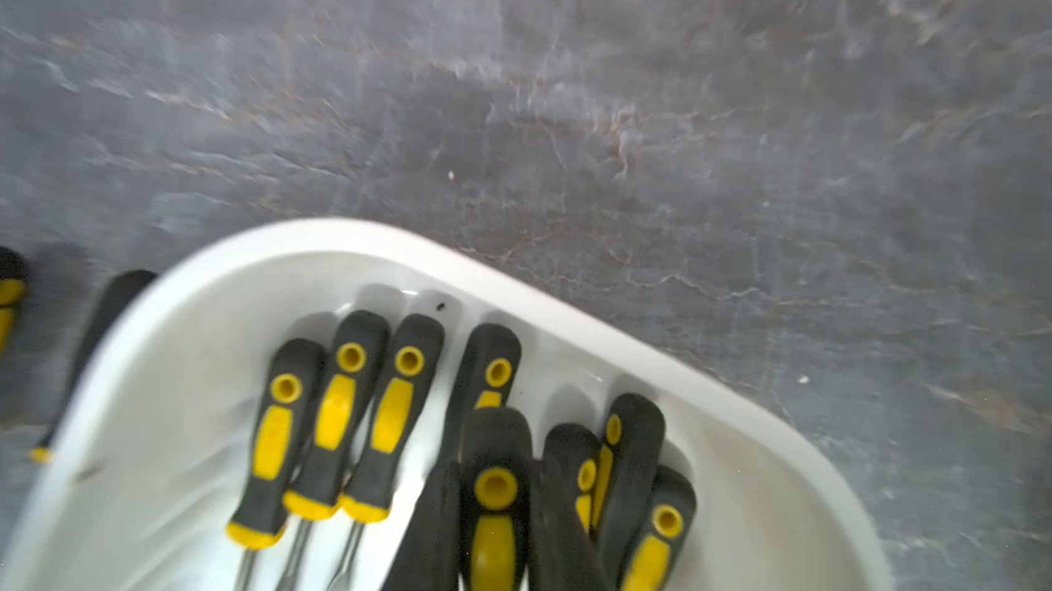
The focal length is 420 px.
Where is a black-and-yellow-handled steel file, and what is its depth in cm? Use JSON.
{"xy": [667, 517], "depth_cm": 12.6}
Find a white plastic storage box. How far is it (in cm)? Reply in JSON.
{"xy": [123, 548], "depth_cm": 9.9}
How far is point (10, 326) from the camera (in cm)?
13.7
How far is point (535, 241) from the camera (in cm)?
14.3
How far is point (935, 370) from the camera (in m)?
0.144
